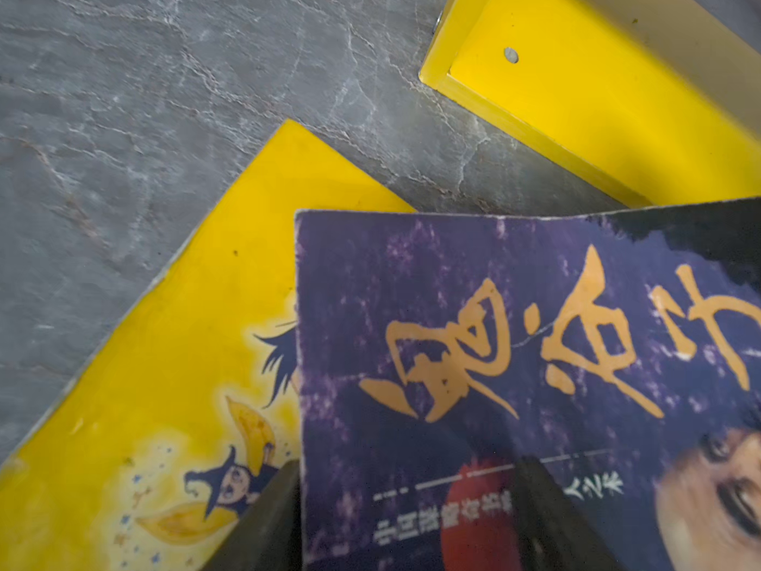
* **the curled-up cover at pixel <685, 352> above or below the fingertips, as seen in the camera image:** above
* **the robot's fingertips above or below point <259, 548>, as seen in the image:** above
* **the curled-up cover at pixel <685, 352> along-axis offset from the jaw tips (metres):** 0.029
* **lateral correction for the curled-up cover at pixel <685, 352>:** right
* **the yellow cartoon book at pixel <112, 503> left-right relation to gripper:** left
